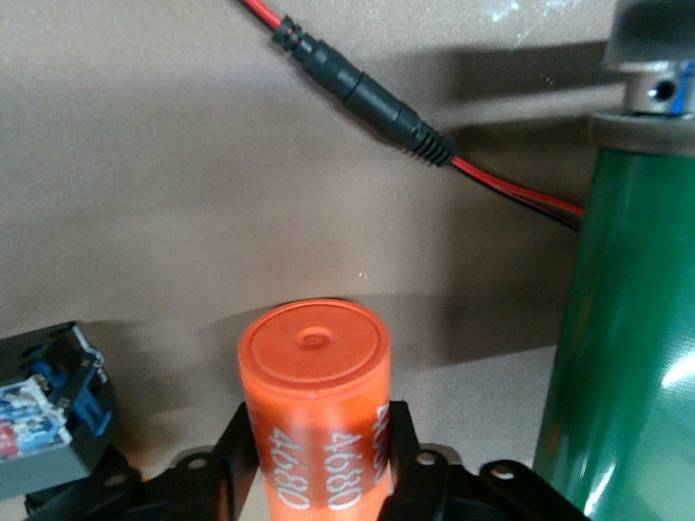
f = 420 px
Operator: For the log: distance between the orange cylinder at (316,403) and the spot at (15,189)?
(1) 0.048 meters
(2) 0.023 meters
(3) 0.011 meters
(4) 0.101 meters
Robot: 4
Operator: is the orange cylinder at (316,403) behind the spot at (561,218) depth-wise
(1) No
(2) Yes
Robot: 1
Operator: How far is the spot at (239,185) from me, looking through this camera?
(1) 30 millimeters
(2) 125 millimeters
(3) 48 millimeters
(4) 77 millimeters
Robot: 2
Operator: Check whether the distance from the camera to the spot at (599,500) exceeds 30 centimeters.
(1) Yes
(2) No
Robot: 2
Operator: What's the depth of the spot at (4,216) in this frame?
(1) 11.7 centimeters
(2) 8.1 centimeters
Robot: 1
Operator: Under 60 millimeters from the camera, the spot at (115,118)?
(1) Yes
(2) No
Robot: 2
